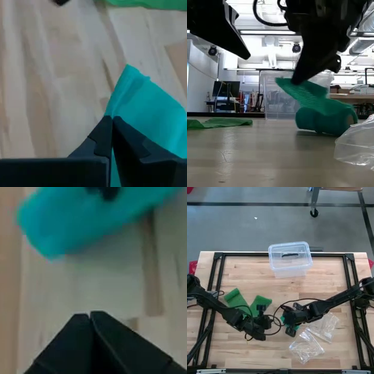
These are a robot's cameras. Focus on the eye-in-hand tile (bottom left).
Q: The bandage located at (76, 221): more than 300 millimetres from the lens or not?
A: no
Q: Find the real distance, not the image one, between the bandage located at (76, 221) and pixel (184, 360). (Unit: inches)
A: 3.7 inches
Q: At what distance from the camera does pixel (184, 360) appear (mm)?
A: 213 millimetres
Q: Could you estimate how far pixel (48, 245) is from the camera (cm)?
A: 20.1 centimetres
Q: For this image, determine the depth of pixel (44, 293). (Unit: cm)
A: 24.6 centimetres
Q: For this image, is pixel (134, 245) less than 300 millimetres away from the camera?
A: yes
